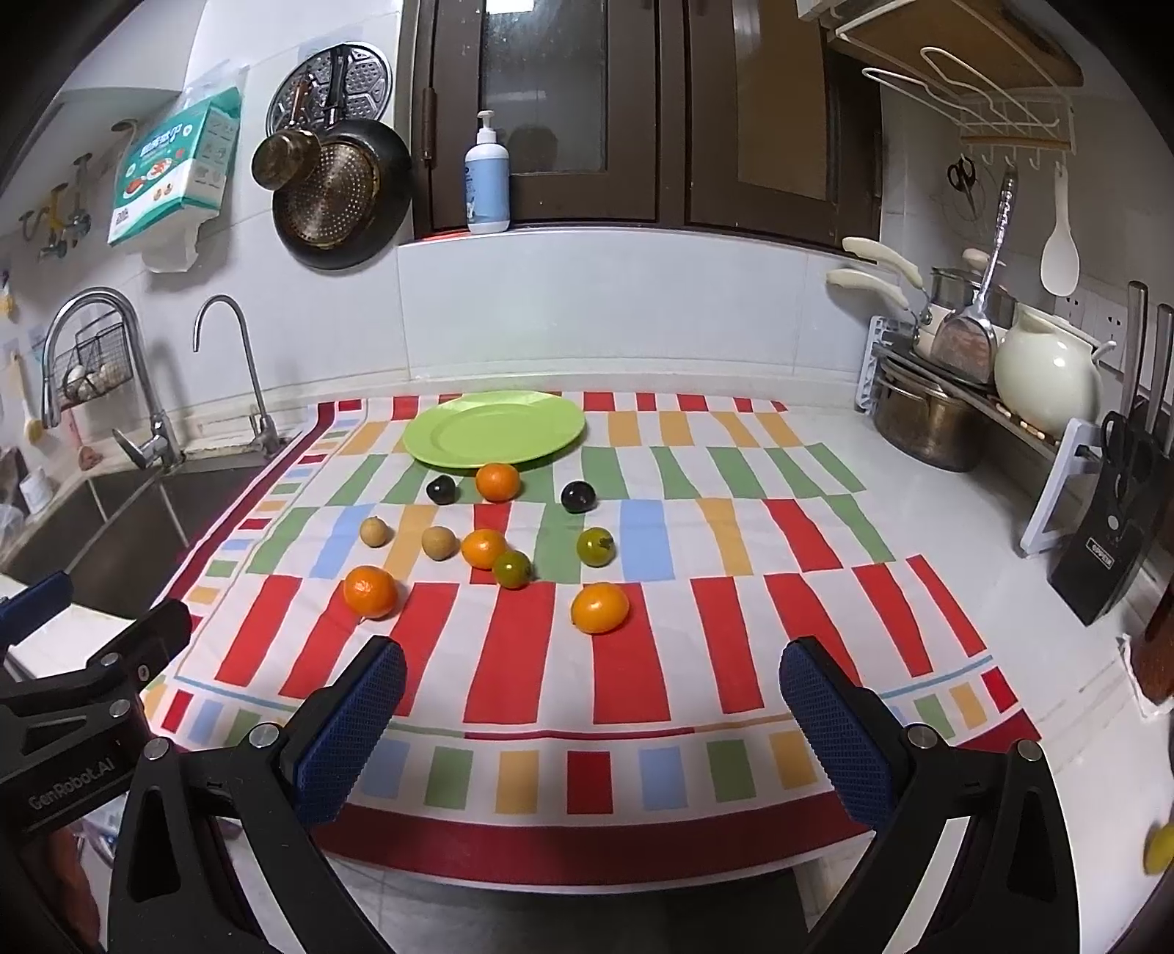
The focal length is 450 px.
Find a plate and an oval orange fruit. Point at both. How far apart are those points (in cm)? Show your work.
Plate: at (494, 439), depth: about 52.5 cm
Oval orange fruit: at (600, 607), depth: about 28.1 cm
Gap across the image: about 18.9 cm
Depth gap = 52.5 - 28.1 = 24.4 cm
Straight-line distance = sqrt(gap across the image^2 + depth gap^2) = sqrt(18.9^2 + 24.4^2) = 30.9 cm
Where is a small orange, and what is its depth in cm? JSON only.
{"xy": [483, 549], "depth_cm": 32.9}
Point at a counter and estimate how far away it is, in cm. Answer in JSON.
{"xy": [947, 514], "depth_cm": 40.1}
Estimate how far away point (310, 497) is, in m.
0.43
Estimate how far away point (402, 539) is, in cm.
36.9
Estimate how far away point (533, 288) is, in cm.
56.2
